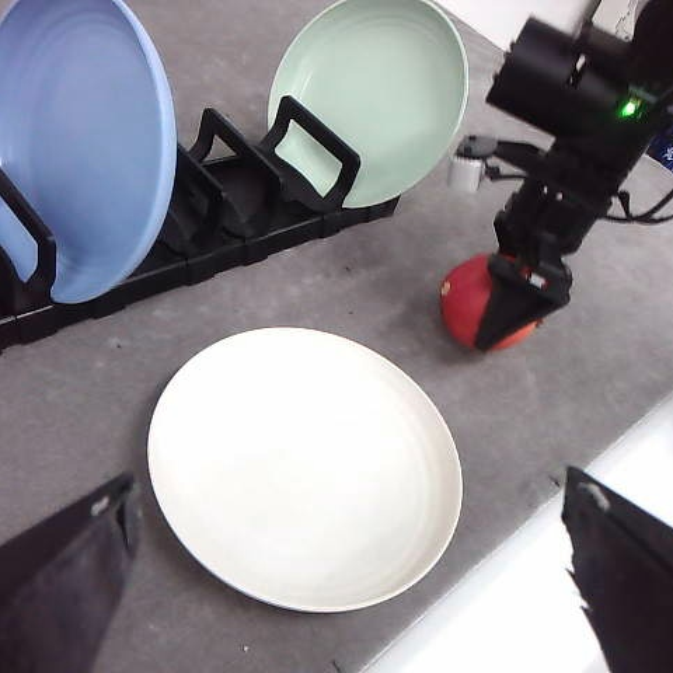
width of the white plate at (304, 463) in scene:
0.199 m
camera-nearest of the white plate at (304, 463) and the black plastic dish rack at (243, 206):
The white plate
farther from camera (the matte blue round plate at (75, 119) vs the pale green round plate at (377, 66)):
The pale green round plate
